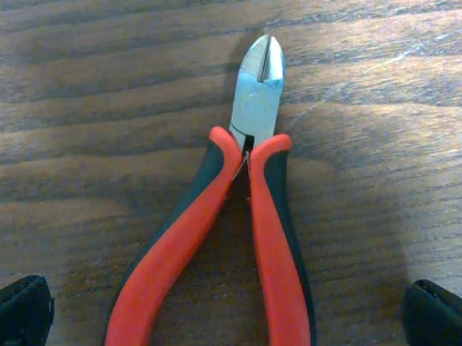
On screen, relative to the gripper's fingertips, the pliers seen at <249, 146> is higher.
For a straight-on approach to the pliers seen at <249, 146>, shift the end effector 0.007m right and 0.033m up.
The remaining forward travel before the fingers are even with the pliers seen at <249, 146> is 0.026m.
